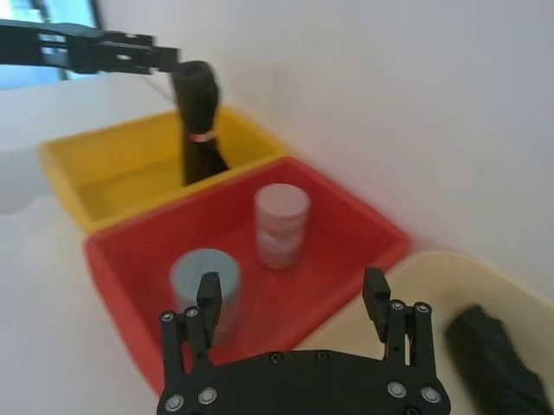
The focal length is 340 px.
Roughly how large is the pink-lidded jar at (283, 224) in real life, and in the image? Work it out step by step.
Real size ~ 8.7 cm
Edge pixels: (283, 183), (283, 268)
Size in the image = 268 - 183 = 85 px
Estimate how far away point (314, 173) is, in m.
0.38
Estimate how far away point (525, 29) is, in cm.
21.3
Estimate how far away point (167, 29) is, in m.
0.56
